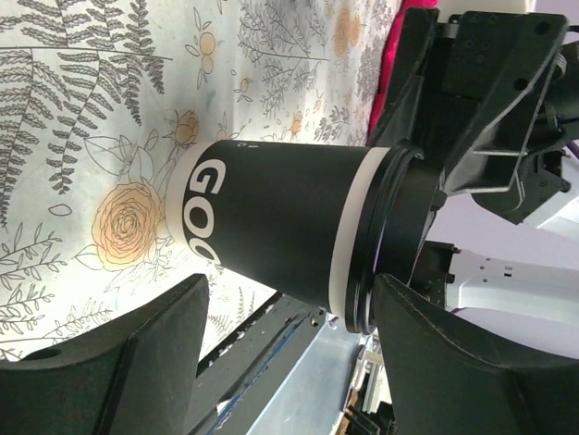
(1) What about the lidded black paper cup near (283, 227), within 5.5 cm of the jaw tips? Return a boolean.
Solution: True
